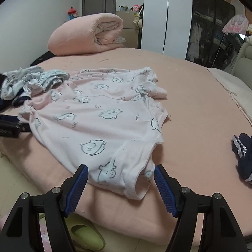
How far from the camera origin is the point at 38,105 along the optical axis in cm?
24.7

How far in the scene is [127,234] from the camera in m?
0.099

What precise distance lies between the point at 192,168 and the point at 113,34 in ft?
4.156

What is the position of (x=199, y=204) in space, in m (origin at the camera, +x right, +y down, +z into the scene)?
(0.053, 0.053, 0.058)

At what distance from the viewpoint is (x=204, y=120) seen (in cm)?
26.9

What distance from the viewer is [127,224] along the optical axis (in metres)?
0.105

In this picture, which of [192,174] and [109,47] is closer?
[192,174]

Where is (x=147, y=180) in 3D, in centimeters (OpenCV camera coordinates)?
(2.7, 6.7, 13.5)

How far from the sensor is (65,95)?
28.7 centimetres

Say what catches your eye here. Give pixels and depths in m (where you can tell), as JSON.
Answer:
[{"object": "pale pink garment", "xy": [102, 120], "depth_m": 0.217}, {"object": "pink bed sheet", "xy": [195, 120], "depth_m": 0.262}, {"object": "green slipper", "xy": [87, 238]}, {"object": "rolled pink quilt", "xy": [87, 35], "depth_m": 0.682}]

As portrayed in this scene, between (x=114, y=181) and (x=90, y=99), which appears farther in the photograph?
(x=90, y=99)

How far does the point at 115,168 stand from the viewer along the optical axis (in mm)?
129

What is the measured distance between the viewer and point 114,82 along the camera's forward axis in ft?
1.193

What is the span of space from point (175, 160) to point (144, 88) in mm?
200

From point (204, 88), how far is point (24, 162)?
67.1 cm

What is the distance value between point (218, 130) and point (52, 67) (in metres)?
0.883

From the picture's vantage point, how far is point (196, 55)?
1.504 m

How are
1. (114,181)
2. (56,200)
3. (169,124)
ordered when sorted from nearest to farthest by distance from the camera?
(56,200) < (114,181) < (169,124)
